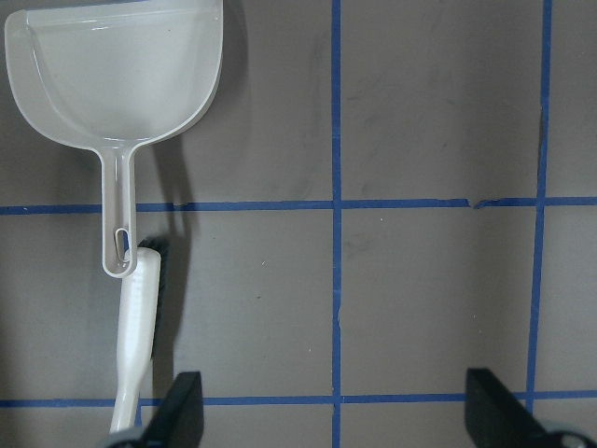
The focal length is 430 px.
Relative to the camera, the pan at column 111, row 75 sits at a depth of 48 centimeters.
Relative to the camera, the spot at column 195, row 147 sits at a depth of 49 centimeters.
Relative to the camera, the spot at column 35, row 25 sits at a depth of 47 centimeters.
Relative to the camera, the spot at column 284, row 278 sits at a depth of 51 centimeters.
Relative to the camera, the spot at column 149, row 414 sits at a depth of 52 centimeters.
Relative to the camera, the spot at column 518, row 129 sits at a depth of 49 centimeters.
